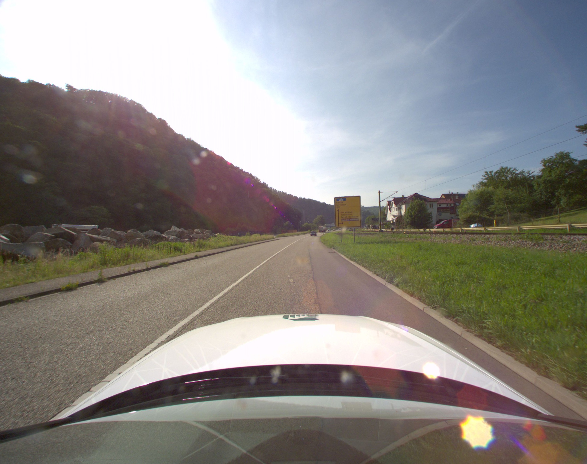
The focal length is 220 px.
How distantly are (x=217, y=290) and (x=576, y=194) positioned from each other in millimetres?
60423

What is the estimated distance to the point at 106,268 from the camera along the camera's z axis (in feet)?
29.1

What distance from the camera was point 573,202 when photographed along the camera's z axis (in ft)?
121

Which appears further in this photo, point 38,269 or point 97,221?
point 97,221

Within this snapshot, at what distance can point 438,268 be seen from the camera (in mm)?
6213

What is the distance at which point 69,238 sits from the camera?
459 inches

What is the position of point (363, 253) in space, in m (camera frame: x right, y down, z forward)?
(3.49, 1.20, 11.74)

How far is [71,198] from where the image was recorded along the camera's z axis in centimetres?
7211

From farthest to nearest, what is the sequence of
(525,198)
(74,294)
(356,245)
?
(525,198) > (356,245) > (74,294)

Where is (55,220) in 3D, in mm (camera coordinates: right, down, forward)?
(-64711, -2682, 58687)

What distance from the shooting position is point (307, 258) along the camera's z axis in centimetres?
1298

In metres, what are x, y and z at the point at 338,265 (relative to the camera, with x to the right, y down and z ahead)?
(1.85, 1.59, 10.08)

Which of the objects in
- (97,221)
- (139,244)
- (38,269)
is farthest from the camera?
(97,221)

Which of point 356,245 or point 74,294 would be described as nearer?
point 74,294

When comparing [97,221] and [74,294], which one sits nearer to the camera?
[74,294]

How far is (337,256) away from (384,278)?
7.01 metres

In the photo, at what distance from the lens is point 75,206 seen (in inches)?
3063

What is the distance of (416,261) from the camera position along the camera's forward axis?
691 cm

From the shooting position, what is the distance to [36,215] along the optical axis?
192 feet

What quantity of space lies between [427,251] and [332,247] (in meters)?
10.5

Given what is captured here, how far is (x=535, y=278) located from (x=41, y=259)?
14.2 m

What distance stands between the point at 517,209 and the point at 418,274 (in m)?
43.4

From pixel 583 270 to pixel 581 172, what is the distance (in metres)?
48.3
